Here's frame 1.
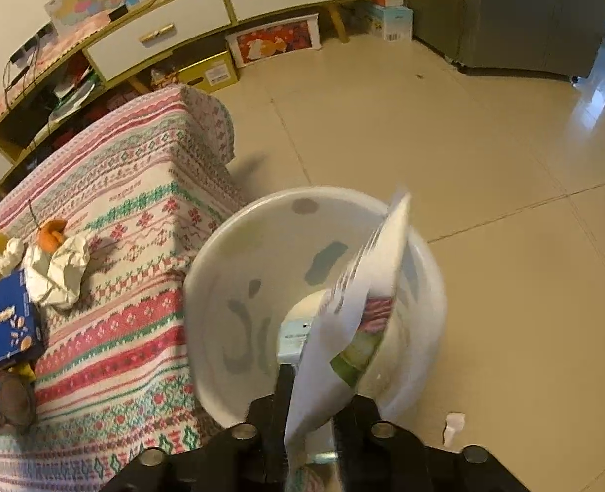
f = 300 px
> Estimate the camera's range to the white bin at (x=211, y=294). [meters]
0.234 m.
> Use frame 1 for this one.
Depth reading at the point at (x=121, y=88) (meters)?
0.896 m.
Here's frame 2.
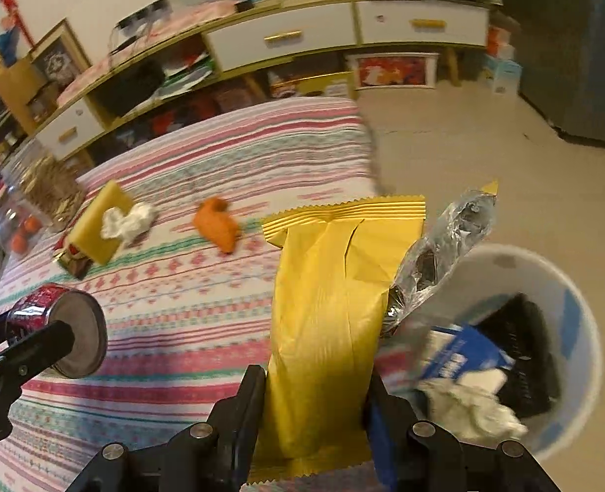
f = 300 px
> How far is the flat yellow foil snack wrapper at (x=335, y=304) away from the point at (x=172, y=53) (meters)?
1.221 m.
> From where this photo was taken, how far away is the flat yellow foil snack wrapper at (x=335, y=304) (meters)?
0.101 m.
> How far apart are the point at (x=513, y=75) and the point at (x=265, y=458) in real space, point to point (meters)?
1.362 m.
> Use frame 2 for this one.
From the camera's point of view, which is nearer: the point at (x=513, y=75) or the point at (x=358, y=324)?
The point at (x=358, y=324).
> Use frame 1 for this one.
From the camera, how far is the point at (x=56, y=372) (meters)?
0.178 m.
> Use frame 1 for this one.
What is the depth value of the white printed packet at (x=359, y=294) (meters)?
0.086 m.
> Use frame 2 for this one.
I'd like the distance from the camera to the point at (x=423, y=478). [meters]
0.051 m.
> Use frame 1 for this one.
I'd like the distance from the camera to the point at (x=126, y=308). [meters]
0.192 m.
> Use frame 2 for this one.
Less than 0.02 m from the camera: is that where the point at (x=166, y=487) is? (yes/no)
No.
